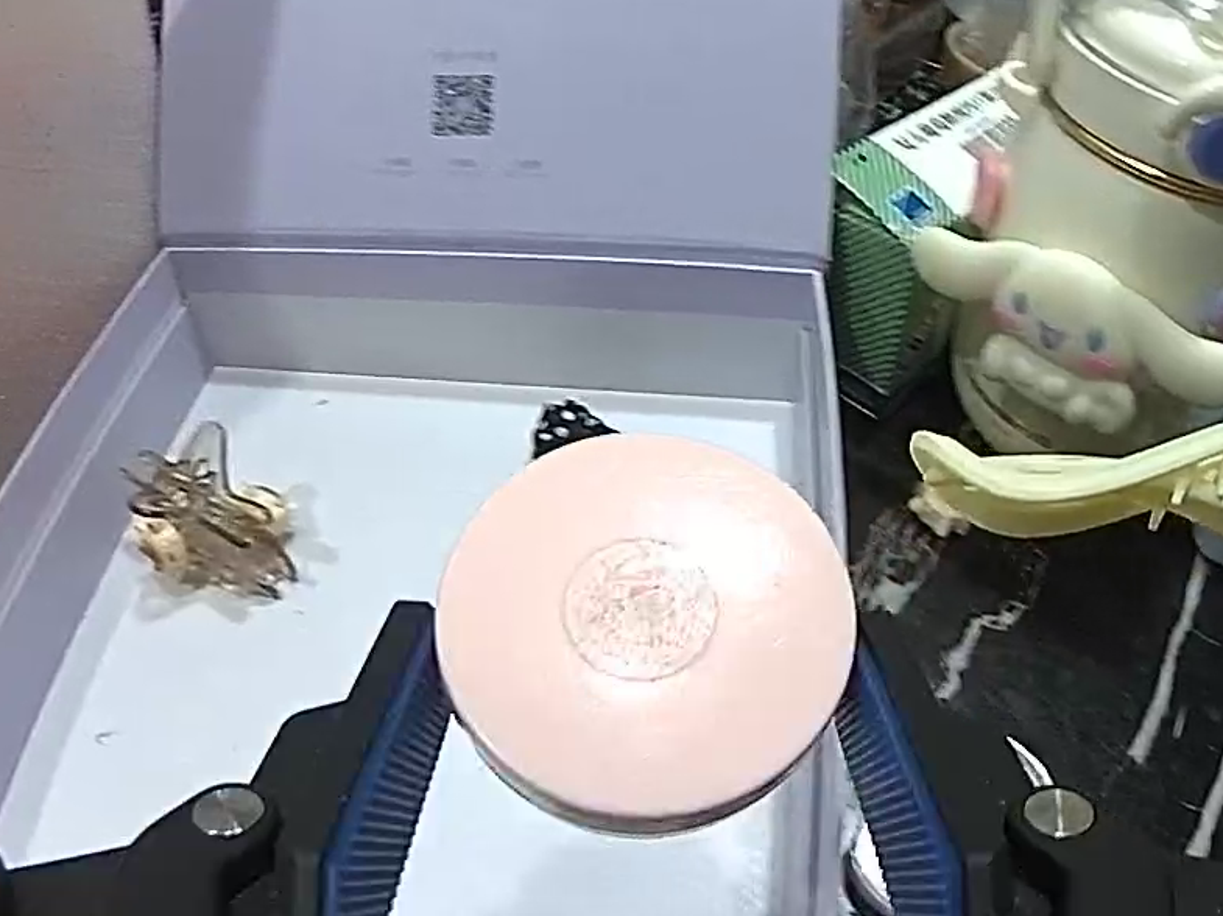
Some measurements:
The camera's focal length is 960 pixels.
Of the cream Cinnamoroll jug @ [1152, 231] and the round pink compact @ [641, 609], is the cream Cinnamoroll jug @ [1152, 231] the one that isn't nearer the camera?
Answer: yes
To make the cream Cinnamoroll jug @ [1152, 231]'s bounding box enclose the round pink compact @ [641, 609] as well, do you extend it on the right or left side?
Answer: left
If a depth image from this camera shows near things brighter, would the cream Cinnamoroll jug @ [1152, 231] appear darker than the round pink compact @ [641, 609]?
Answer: yes
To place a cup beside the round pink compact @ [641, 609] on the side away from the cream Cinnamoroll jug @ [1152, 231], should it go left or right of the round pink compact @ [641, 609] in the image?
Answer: left
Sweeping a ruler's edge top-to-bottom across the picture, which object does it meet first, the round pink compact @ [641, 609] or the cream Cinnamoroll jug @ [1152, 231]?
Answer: the cream Cinnamoroll jug
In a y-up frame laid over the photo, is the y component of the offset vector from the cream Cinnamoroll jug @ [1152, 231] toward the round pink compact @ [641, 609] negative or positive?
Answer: negative
